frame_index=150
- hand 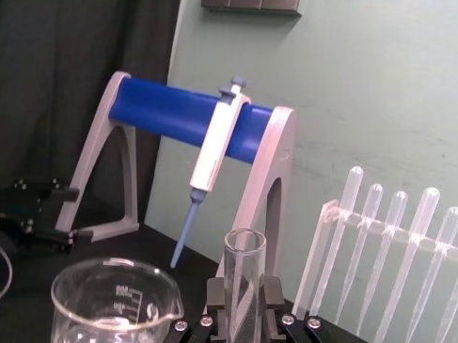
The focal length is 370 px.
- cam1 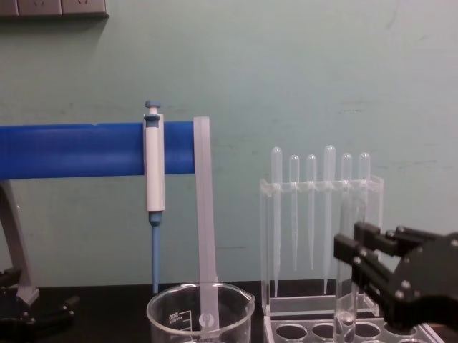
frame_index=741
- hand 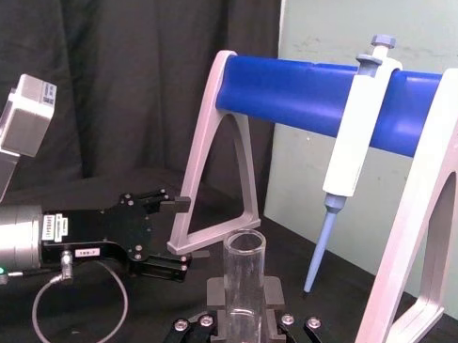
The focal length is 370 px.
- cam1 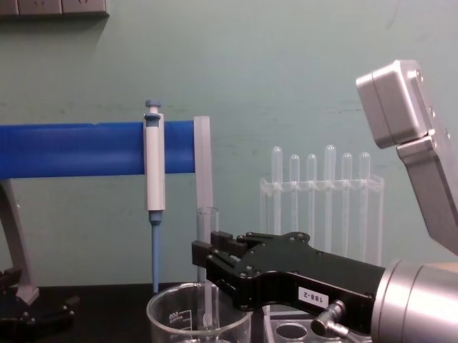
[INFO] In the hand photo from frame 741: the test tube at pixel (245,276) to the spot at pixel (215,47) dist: 78.2 cm
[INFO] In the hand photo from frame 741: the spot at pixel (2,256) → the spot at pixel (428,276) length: 42.2 cm
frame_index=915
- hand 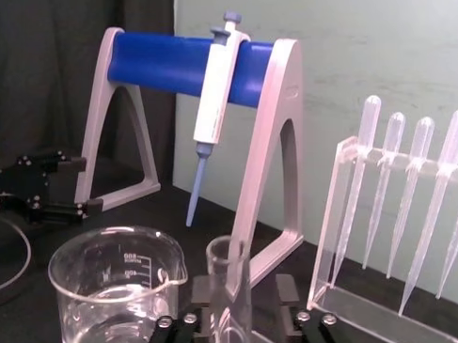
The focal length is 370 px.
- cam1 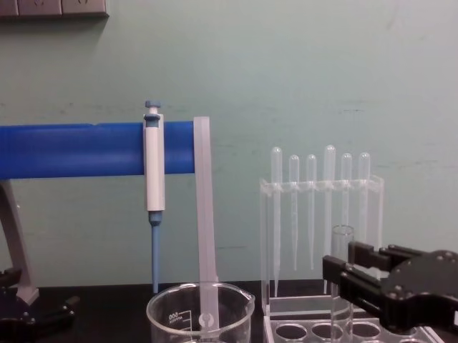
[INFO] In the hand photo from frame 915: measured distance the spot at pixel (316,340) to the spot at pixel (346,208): 26.4 cm
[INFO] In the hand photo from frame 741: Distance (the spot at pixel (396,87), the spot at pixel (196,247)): 34.4 cm
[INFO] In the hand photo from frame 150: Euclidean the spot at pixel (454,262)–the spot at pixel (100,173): 84.5 cm
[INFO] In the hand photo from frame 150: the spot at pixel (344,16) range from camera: 77.2 cm
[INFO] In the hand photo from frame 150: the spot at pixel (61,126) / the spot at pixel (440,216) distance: 84.3 cm
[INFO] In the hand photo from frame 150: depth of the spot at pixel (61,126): 88.0 cm
